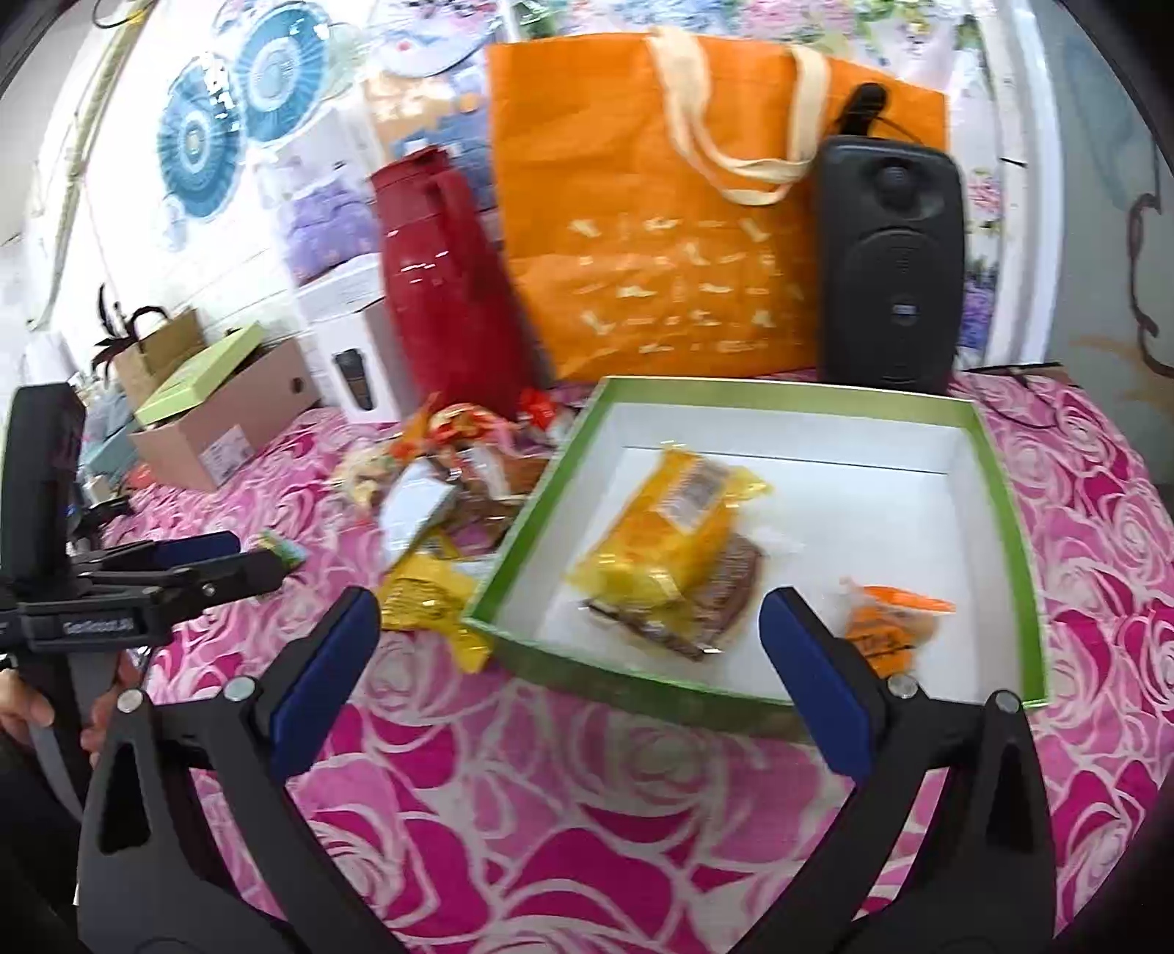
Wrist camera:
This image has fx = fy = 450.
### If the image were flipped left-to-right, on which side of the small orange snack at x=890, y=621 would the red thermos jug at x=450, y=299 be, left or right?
right

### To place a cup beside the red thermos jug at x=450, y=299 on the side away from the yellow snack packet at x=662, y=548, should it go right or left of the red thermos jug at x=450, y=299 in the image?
left

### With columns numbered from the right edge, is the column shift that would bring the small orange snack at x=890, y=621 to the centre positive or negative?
positive

